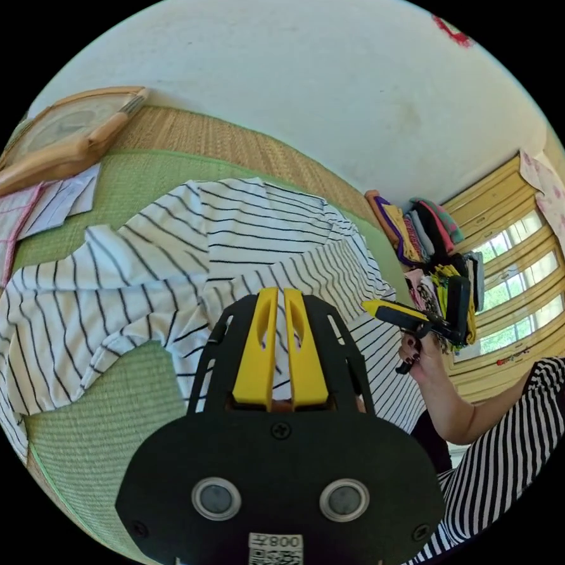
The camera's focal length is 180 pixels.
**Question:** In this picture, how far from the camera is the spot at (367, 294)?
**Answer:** Close to 54.5 centimetres.

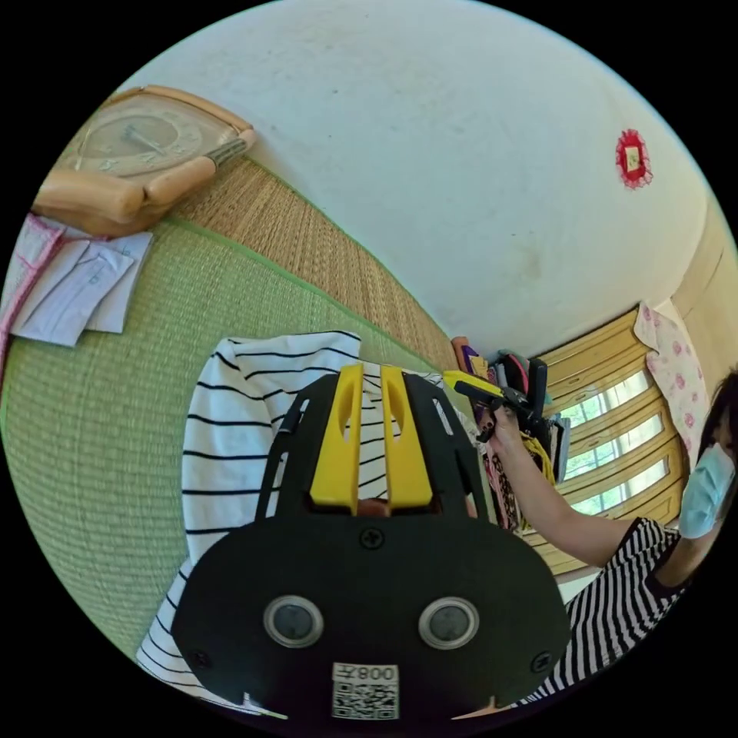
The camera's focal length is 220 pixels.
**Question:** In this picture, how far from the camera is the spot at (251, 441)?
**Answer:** Close to 19.1 centimetres.

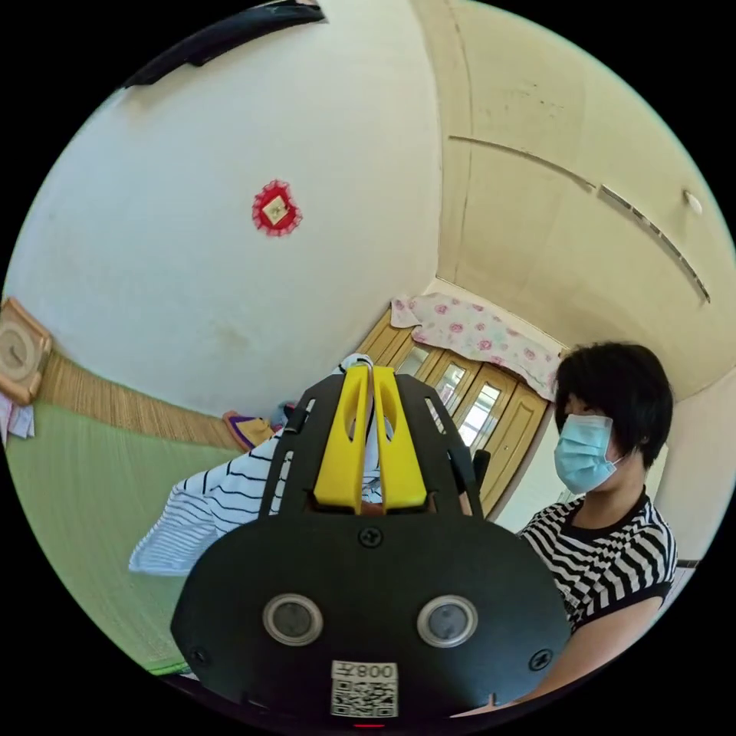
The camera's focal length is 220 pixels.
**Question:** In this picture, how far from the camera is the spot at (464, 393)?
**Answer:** Close to 237.2 centimetres.

